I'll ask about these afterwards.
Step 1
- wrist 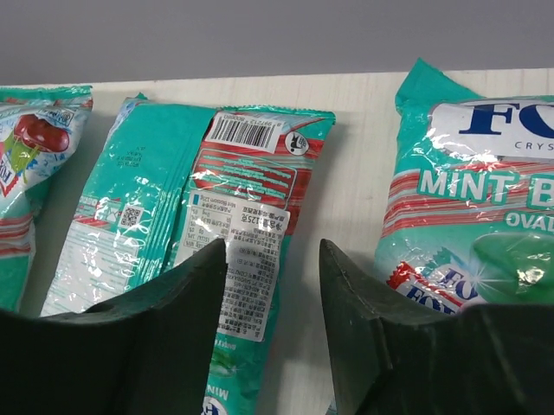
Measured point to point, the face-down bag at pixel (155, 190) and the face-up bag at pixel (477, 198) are 14.2 cm apart.
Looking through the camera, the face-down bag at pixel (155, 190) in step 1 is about 16.9 cm away.
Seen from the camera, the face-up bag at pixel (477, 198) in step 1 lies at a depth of 12.2 cm.
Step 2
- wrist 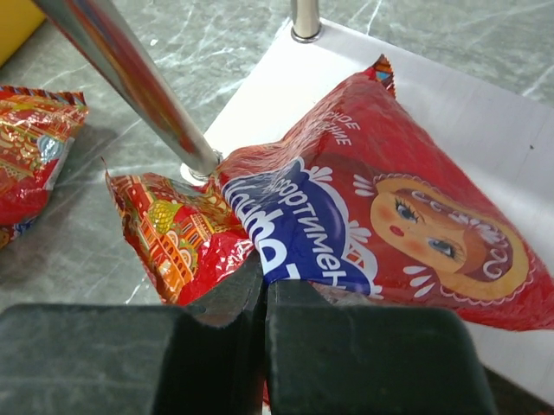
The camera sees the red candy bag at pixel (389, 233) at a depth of 13.2 cm.
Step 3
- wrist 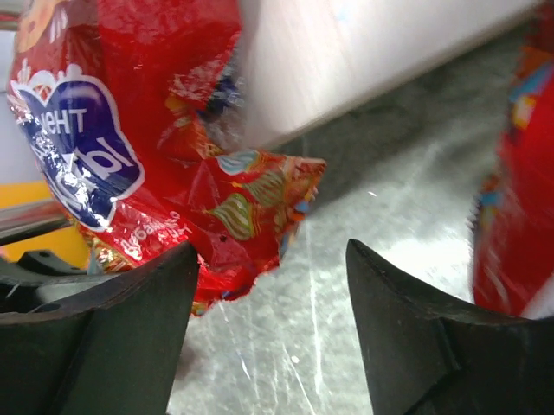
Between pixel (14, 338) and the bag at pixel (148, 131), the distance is 10.2 cm.
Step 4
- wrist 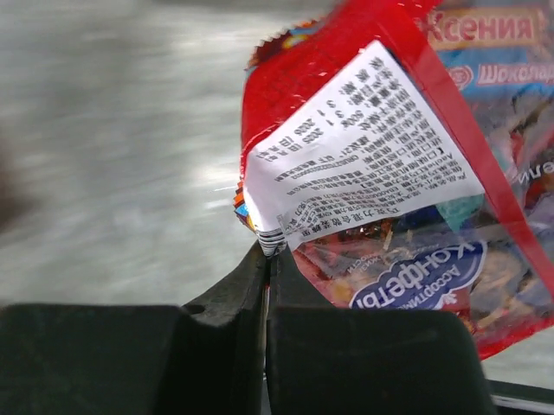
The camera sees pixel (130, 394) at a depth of 2.9 cm.
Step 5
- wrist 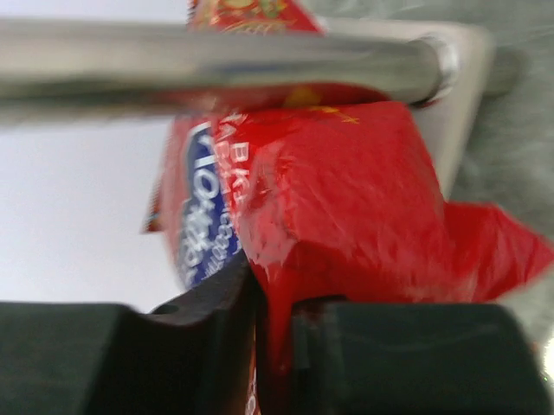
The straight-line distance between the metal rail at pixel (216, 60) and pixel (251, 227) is 4.7 cm.
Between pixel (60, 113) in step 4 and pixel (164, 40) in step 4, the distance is 11.3 cm.
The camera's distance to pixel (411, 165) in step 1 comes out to 13.7 cm.
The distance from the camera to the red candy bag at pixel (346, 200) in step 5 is 9.0 cm.
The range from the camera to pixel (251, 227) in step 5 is 9.5 cm.
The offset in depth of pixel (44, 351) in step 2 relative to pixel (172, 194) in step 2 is -16.0 cm.
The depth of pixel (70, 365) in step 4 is 3.1 cm.
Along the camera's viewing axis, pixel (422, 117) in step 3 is 16.9 cm out.
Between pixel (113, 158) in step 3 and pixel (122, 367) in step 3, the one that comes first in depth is pixel (122, 367) in step 3.
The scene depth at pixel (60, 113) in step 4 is 26.8 cm.
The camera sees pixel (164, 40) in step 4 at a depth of 22.6 cm.
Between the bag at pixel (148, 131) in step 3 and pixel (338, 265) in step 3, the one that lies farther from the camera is pixel (338, 265) in step 3.
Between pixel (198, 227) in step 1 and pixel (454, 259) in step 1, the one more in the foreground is pixel (454, 259) in step 1.
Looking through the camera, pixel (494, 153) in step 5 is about 18.8 cm away.
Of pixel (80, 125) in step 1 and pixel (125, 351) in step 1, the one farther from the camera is pixel (80, 125) in step 1.
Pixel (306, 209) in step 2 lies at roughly 12.4 cm from the camera.
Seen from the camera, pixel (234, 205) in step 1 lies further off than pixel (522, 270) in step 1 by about 4.8 cm.
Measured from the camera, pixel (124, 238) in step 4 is 29.8 cm away.
